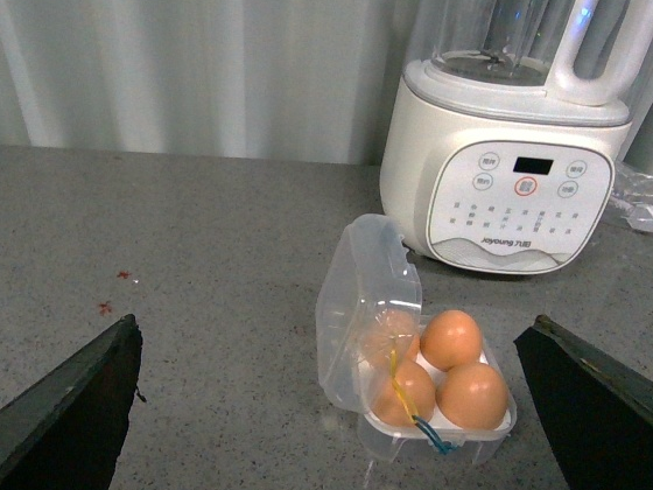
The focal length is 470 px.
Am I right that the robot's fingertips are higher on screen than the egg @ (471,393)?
Yes.
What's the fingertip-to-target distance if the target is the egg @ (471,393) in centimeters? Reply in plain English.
Close to 22.3 cm.
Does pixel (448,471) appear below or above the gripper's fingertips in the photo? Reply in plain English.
Pixel (448,471) appears below the gripper's fingertips in the photo.
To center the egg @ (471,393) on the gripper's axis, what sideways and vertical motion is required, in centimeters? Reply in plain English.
It's 10.4 cm right and 15.7 cm down in the gripper's frame.
